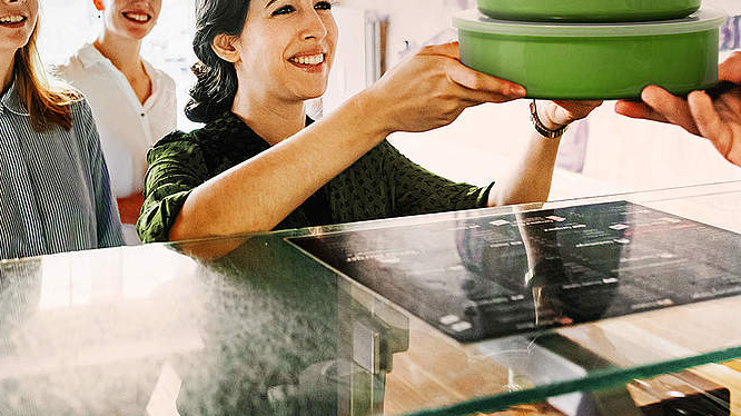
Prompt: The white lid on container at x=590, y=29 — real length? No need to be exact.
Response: 0.20 meters

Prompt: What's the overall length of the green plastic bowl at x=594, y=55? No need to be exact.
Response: 0.19 meters

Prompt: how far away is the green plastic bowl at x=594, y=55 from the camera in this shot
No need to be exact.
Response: 1.05 meters

